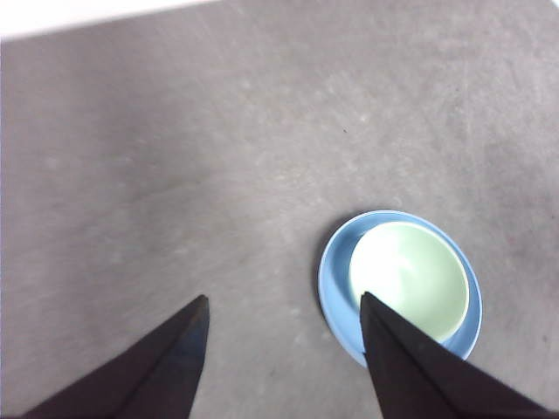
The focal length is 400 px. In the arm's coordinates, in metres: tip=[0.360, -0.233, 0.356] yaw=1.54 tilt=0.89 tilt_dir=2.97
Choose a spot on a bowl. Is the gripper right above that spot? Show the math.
Bowl: at (410, 278)
Spot straight below the gripper: (235, 397)
Gap right in the picture ≈ 0.206 m
Gap up in the picture ≈ 0.132 m
Picture right, in the arm's axes = (cos(yaw), sin(yaw)) = (cos(1.54), sin(1.54)) = (0.031, 1.000)
Picture up, in the arm's axes = (-sin(yaw), cos(yaw)) = (-1.000, 0.031)
Move = gap right × picture right + gap up × picture up = 0.206 × (0.031, 1.000) + 0.132 × (-1.000, 0.031) = (-0.126, 0.210) m
Target = tip + move = (0.360, -0.233) + (-0.126, 0.210) = (0.234, -0.023) m
Distance to move = √((-0.126)² + 0.210²) = 0.245 m
Lined up (within 0.02 m)? 0.245 ≥ 0.02, so no
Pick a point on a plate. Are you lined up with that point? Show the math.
Plate: at (337, 277)
Spot straight below the gripper: (235, 397)
Gap right in the picture ≈ 0.113 m
Gap up in the picture ≈ 0.129 m
Picture right, in the arm's axes = (cos(yaw), sin(yaw)) = (cos(1.54), sin(1.54)) = (0.031, 1.000)
Picture up, in the arm's axes = (-sin(yaw), cos(yaw)) = (-1.000, 0.031)
Move = gap right × picture right + gap up × picture up = 0.113 × (0.031, 1.000) + 0.129 × (-1.000, 0.031) = (-0.125, 0.117) m
Target = tip + move = (0.360, -0.233) + (-0.125, 0.117) = (0.235, -0.116) m
Distance to move = √((-0.125)² + 0.117²) = 0.171 m
Lined up (within 0.02 m)? 0.171 ≥ 0.02, so no
